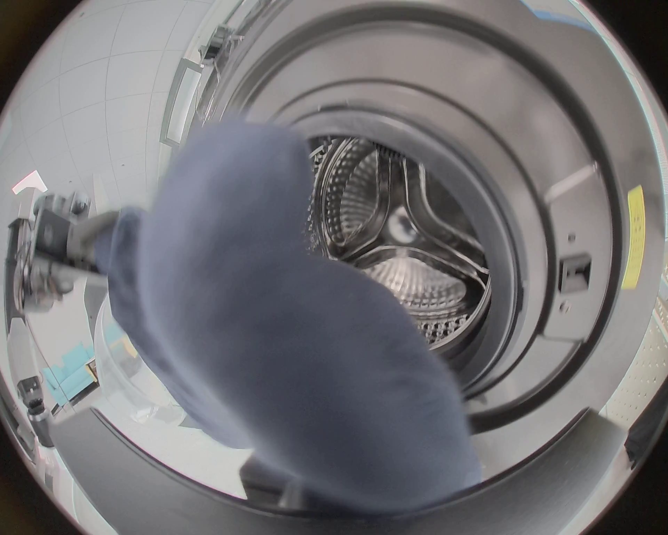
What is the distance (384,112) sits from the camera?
8.0 cm

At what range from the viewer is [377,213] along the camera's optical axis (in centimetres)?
39.4

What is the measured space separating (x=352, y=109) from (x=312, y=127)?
0.102 ft

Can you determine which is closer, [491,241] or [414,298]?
[491,241]

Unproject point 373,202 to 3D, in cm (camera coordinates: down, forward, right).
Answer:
(-14.8, 39.7, 9.0)

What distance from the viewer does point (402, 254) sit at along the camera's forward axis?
414mm

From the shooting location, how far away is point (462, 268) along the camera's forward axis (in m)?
0.347

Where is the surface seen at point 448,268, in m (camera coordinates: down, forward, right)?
(0.003, 0.365, 0.258)

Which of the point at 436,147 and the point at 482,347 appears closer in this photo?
the point at 436,147

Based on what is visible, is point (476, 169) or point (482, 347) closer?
point (476, 169)

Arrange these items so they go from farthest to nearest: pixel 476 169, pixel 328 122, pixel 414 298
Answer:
pixel 414 298 → pixel 328 122 → pixel 476 169

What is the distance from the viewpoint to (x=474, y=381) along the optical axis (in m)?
0.113

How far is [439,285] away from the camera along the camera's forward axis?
392mm

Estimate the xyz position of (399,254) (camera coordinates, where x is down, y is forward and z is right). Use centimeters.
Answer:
(-3.1, 41.9, 15.6)

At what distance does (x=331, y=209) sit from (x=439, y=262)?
317 millimetres

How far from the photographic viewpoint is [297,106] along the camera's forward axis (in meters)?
0.109

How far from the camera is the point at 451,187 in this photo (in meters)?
0.079

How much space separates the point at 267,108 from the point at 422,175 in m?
0.306

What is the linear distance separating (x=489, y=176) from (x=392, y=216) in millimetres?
319

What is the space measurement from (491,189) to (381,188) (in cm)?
32.9

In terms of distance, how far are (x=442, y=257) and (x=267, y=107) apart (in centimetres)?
40.2

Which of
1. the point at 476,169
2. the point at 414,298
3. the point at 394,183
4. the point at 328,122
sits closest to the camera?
the point at 476,169

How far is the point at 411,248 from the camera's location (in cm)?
39.4
